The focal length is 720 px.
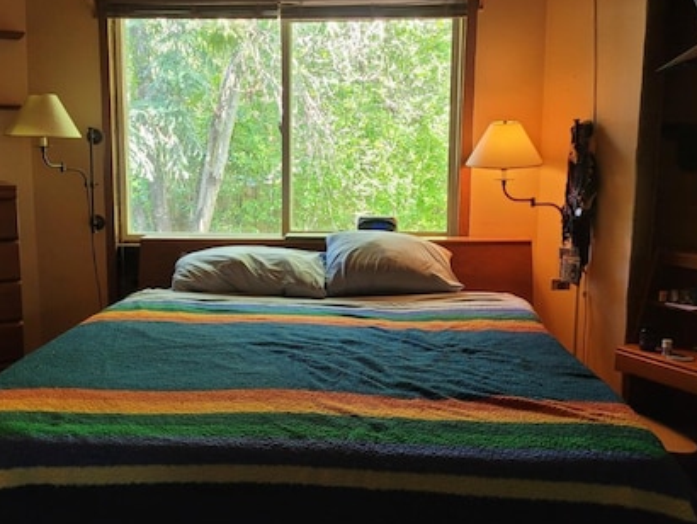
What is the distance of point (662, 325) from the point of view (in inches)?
126

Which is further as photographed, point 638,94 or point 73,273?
point 73,273

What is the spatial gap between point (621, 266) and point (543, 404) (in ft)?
5.23

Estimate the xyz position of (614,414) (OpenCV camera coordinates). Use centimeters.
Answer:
(60, 35, 171)

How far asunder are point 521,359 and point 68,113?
2546 millimetres

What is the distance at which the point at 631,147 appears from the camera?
10.1 feet

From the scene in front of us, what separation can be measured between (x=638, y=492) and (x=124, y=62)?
120 inches

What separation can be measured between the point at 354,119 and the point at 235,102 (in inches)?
23.6

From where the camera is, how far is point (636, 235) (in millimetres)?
3117

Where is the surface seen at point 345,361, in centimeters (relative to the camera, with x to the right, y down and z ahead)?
(-1, 29, 208)

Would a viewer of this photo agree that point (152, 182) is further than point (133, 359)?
Yes

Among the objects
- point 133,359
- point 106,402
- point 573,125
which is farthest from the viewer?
point 573,125

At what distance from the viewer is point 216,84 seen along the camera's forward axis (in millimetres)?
3550

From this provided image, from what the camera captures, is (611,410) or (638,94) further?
(638,94)

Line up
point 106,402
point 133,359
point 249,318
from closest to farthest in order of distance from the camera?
point 106,402 < point 133,359 < point 249,318

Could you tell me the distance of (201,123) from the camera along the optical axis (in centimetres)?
358

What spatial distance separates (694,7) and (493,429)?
227cm

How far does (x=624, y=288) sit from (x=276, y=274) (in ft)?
4.83

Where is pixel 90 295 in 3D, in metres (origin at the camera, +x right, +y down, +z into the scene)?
(-1.33, 0.17, 3.61)

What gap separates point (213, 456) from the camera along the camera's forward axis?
148 centimetres

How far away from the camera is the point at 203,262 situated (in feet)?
10.2

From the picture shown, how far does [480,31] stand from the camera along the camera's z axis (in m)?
3.50

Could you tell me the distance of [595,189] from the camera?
3240 mm
